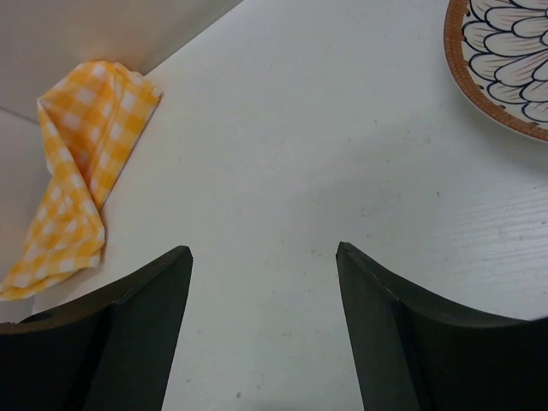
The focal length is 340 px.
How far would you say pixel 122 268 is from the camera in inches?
18.49

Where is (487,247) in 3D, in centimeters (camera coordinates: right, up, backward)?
(13.6, -2.6, -21.5)

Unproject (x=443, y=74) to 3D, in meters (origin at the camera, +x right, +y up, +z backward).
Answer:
(0.132, 0.105, -0.263)

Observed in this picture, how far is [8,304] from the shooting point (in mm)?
660

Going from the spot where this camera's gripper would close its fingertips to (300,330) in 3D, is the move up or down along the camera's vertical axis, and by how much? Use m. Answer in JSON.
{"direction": "down", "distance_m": 0.083}

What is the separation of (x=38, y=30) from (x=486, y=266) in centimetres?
68.6

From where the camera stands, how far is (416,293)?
0.088 metres

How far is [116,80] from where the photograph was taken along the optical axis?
1.849 feet

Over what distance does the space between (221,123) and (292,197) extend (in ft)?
0.518

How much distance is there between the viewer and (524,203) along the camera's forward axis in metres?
0.209

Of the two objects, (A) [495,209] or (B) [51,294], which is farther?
(B) [51,294]

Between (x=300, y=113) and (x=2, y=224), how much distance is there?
69.5 cm

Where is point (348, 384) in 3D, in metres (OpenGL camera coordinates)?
(0.053, -0.129, -0.245)

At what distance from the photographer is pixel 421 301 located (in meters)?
0.082

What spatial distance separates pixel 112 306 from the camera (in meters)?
0.081

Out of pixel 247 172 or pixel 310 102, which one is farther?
pixel 247 172

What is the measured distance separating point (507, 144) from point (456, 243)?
0.074m

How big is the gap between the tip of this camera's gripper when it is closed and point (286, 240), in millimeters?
164

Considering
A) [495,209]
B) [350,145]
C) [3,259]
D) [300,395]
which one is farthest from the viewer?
[3,259]

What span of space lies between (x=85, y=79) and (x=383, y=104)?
1.767ft

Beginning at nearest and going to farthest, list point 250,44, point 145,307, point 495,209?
point 145,307, point 495,209, point 250,44

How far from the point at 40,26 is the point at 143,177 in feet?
0.985

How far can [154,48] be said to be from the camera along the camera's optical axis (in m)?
0.569

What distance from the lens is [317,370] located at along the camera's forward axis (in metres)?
0.262

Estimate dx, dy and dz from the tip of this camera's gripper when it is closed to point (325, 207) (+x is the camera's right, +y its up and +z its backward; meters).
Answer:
(0.049, 0.019, -0.145)

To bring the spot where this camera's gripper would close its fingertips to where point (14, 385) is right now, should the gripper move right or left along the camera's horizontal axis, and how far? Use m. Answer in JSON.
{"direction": "left", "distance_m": 0.037}
